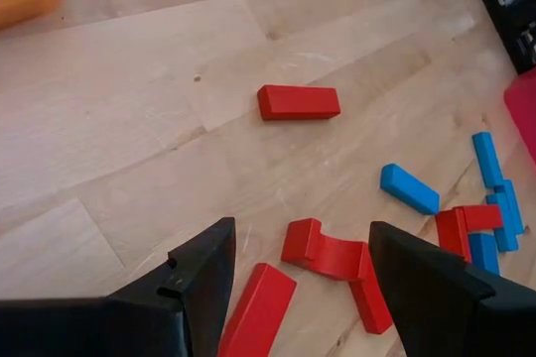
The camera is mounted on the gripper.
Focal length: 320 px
Query: Which way should a virtual pan shift the view, left or right, so that the blue brick at (483, 251) drifts toward the edge?
Result: left
Query: In image pixels, stepping by dx = x of the long red block at (256, 318) minus x of the blue brick at (483, 251) moves you which way, right or left?
Result: left
Query: Is it false that the blue block at (402, 184) sits left of the photo's centre?
Result: yes
Query: Which way, left or right in the camera view, would the blue block at (402, 184) need to slide to close the horizontal gap with the long red block at (256, 318)?
Result: left
Query: Suppose a leash fixed at the camera lets a toy go as far as the blue brick at (483, 251) at most. Could the toy get to the long red block at (256, 318)?
Result: yes
Query: Suppose scene points in front of the lens get negative z values. Which object's z is the maximum of the two, the blue brick at (483, 251) or the long red block at (256, 318)?
Result: the long red block
